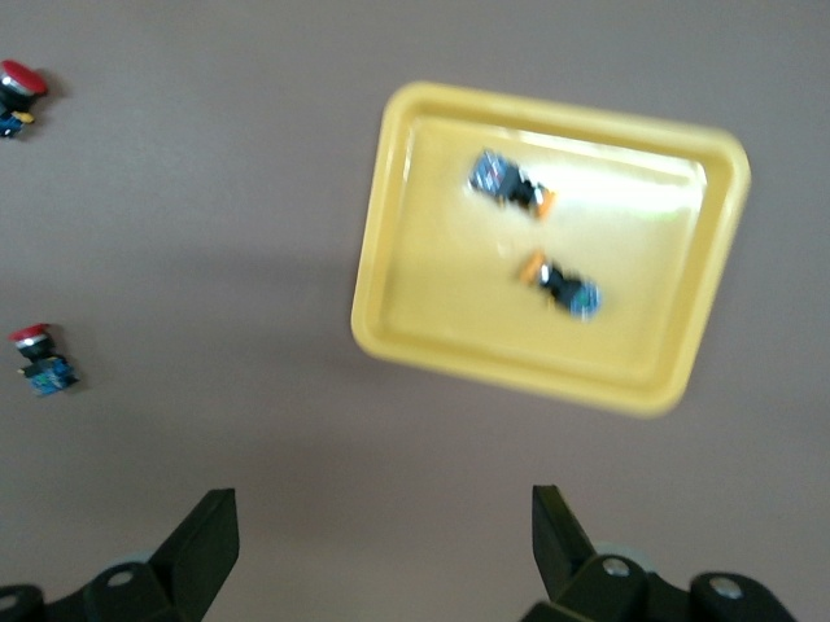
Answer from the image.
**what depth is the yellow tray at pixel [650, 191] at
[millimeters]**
473

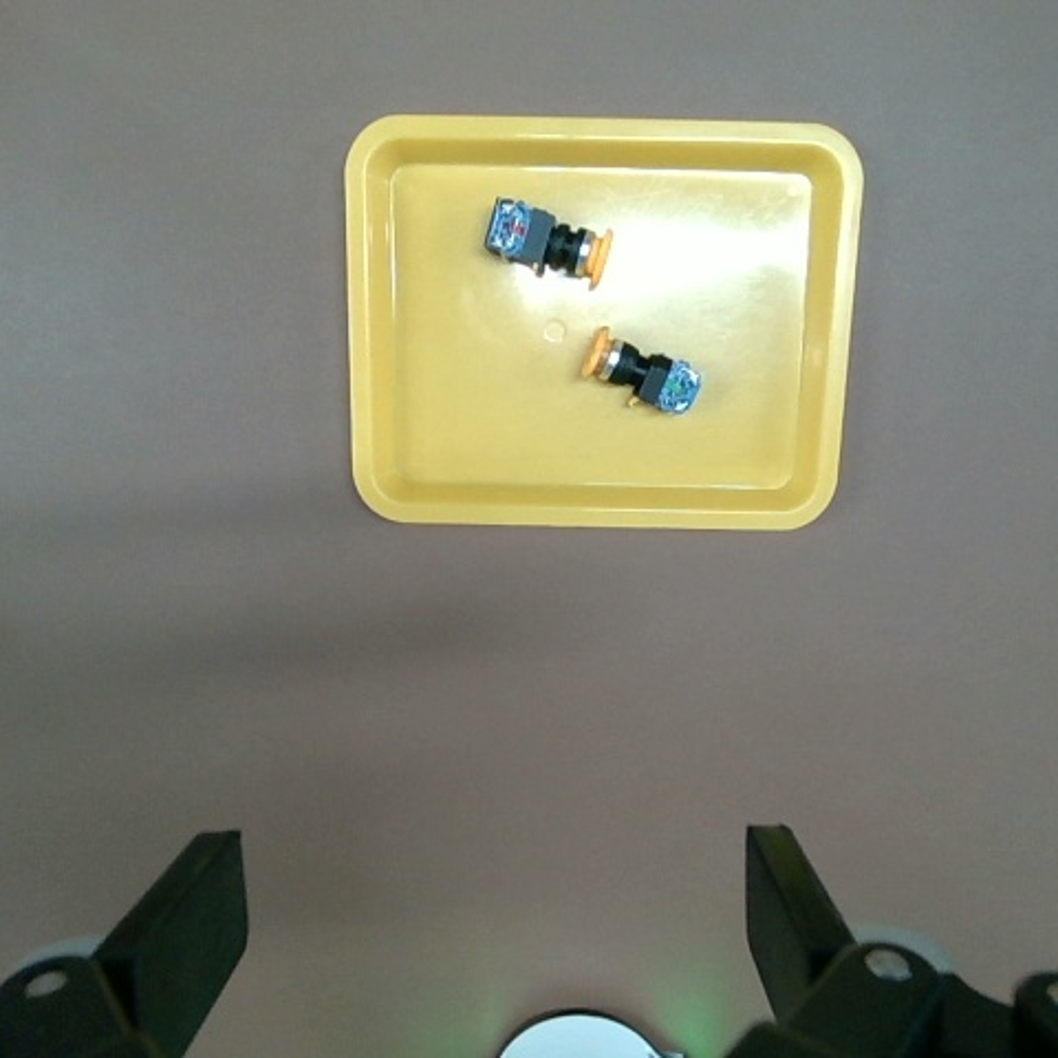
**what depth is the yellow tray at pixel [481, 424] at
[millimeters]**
605

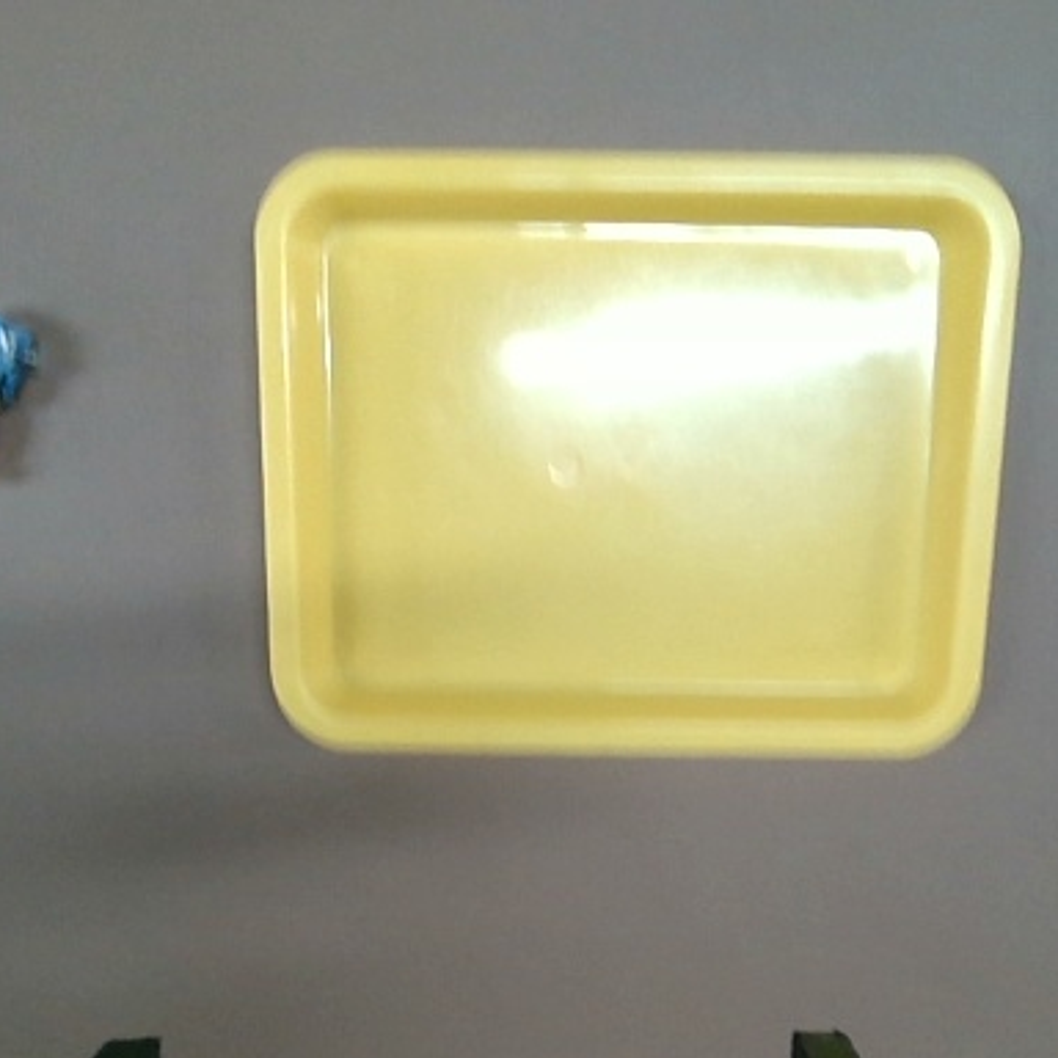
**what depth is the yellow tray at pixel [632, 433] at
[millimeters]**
500

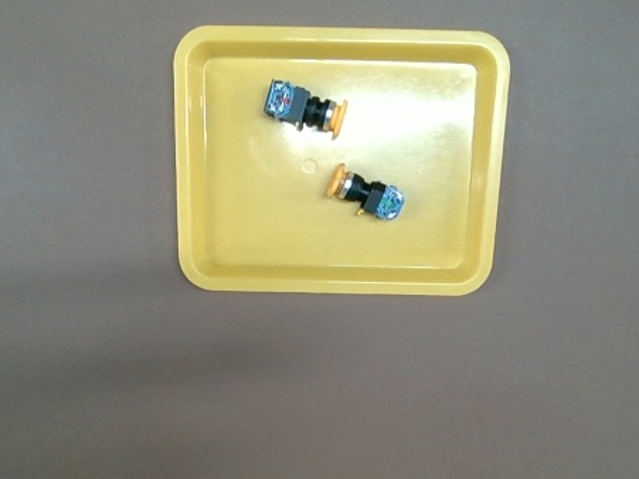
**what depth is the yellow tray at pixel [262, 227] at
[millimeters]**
600

